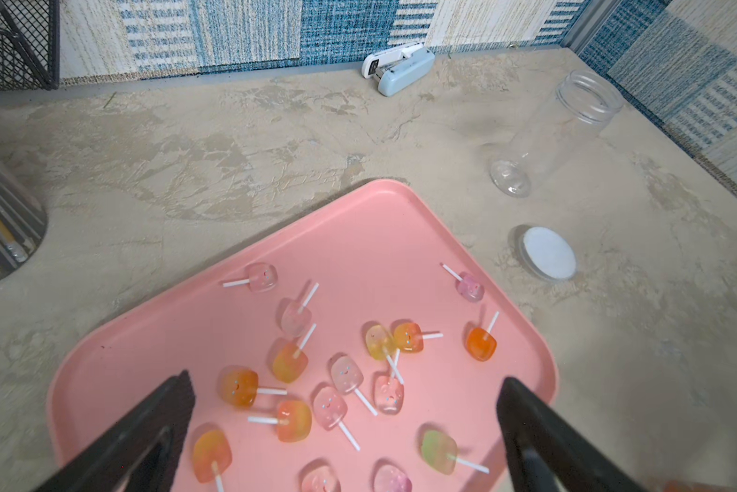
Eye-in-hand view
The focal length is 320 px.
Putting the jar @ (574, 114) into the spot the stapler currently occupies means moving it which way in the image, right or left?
left
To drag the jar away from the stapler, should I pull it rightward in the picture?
yes
